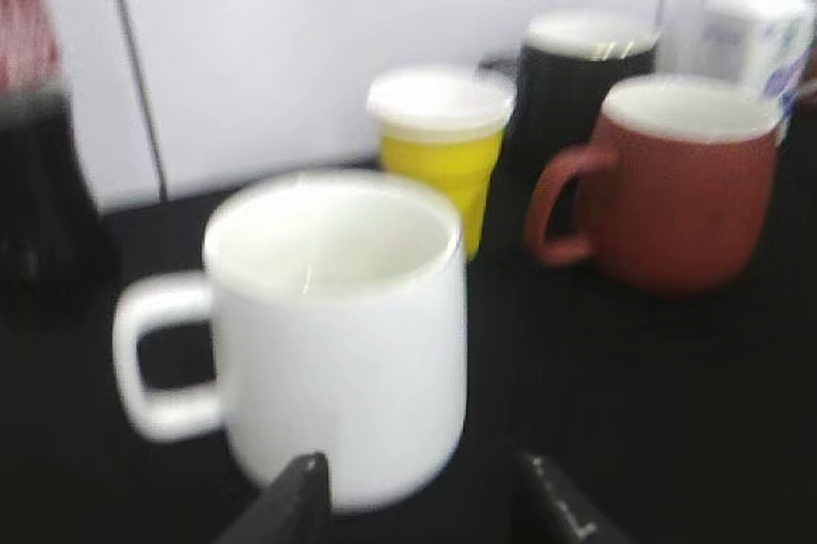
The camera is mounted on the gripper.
Q1. To drag a selection box from the center of the red-brown cup at [675, 169] to the center of the white loop handle in top-origin pixel coordinates, would the y displacement be positive or negative?
A1. positive

Q2. To avoid crossing, the arm entering from the image's right edge should take which object, the white loop handle or the white cup at [365, 298]?
A2. the white cup

Q3. If a person has spotted the white loop handle, is looking rightward in the picture the right advice for finding the red-brown cup at [675, 169]?
A3. yes

Q4. A sideways reach starts at the red-brown cup at [675, 169] and ends at the white cup at [365, 298]. Which image direction is that, right or left?
A4. left

